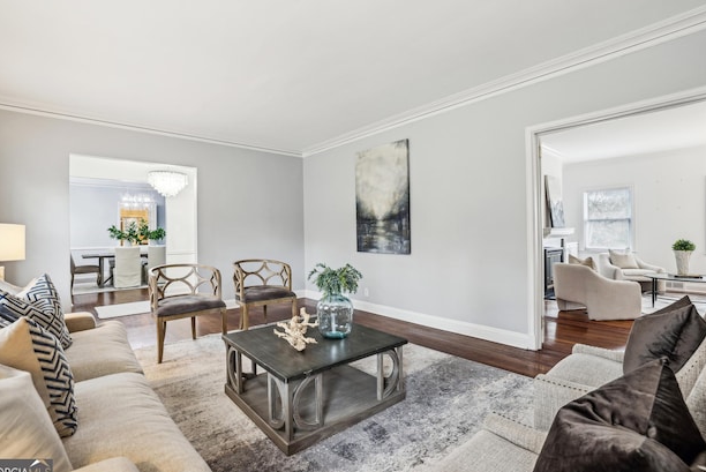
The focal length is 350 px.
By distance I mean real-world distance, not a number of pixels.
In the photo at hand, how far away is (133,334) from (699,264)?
355 inches

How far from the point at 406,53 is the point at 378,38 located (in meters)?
0.34

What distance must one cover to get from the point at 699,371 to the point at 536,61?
289cm

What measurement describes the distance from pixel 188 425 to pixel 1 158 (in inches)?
151

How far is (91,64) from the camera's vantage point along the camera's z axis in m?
2.95

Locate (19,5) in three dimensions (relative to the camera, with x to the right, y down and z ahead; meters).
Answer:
(-2.12, -1.46, 2.20)

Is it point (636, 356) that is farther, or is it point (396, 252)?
point (396, 252)

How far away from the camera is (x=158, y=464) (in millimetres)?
1070

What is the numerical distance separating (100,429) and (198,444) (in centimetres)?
83

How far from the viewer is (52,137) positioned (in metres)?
4.03

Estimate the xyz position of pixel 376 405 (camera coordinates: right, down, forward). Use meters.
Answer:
(0.15, 1.07, 2.22)

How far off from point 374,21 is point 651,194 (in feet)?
23.5

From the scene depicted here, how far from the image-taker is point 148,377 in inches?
109

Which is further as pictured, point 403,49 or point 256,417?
point 403,49

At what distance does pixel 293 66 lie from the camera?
10.1ft

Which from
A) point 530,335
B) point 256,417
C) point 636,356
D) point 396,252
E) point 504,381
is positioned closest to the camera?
point 636,356

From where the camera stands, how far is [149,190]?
9.68 meters

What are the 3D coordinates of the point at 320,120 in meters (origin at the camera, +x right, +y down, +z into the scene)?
(-0.43, -1.51, 4.58)

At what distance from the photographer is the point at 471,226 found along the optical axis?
3.83 meters

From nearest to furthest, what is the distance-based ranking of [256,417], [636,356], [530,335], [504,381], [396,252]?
[636,356] < [256,417] < [504,381] < [530,335] < [396,252]

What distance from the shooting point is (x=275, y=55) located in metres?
2.90

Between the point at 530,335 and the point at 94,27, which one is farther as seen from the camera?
the point at 530,335

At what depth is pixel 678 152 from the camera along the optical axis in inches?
257
